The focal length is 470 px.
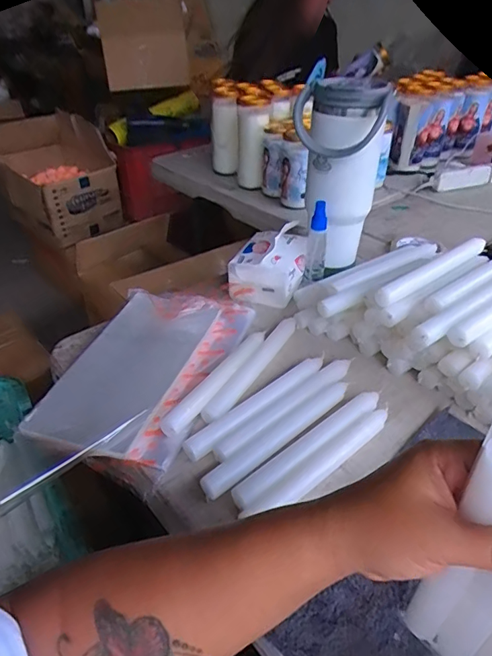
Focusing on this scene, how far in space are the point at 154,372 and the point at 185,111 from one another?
1.839 metres

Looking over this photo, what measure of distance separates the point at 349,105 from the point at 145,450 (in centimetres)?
48.5

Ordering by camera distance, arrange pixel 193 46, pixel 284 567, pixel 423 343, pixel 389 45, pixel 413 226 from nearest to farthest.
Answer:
pixel 284 567
pixel 423 343
pixel 413 226
pixel 389 45
pixel 193 46

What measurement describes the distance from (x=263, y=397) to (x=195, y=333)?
140 mm

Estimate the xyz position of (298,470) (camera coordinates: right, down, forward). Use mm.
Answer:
(49, 133, 435)

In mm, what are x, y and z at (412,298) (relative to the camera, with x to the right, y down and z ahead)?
(185, -33, 519)

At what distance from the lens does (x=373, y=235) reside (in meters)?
0.867

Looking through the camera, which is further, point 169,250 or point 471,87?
point 169,250

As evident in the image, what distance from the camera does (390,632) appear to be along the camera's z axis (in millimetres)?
333

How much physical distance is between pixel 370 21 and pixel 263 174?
1163 millimetres

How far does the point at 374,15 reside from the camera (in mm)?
1730

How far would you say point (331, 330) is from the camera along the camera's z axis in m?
0.619

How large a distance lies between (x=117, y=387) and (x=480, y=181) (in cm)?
95.9

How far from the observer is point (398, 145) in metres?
1.107

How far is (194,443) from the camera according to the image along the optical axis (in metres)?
0.453

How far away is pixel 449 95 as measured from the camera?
1087mm

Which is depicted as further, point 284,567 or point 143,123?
point 143,123

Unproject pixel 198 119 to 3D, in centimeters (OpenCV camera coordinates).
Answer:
(-21.9, -96.6, 215.6)

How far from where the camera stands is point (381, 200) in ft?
3.364

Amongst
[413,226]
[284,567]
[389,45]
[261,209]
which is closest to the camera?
[284,567]

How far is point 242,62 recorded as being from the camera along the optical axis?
1.470 meters

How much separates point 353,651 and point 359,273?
16.75 inches

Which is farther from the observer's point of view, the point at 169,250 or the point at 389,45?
the point at 389,45
